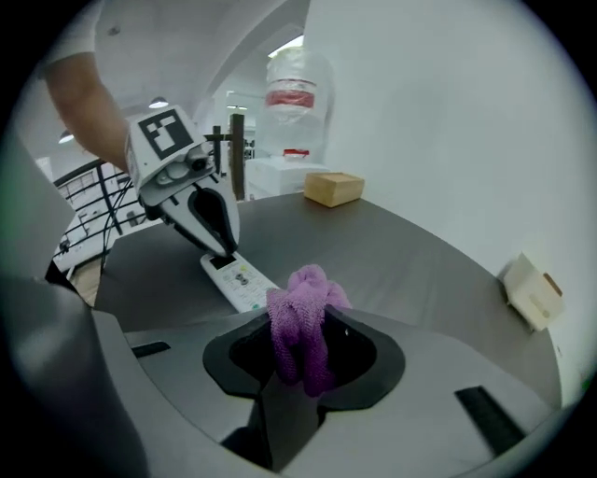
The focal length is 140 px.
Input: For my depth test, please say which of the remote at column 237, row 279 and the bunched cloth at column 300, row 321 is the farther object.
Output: the remote
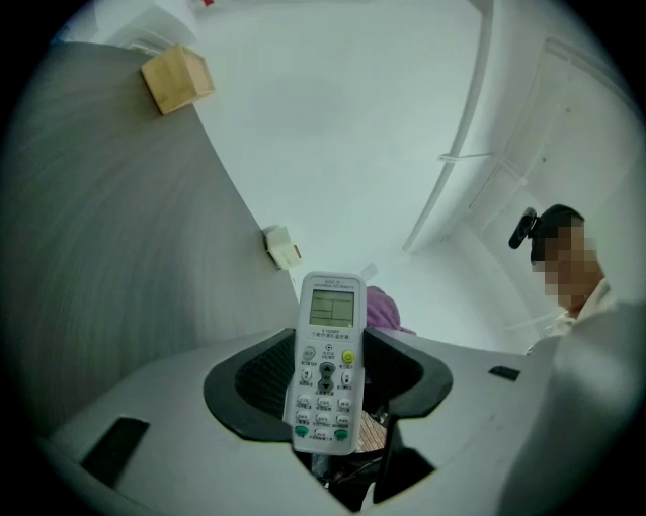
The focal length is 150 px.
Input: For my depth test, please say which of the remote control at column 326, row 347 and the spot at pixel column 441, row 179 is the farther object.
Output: the spot at pixel column 441, row 179
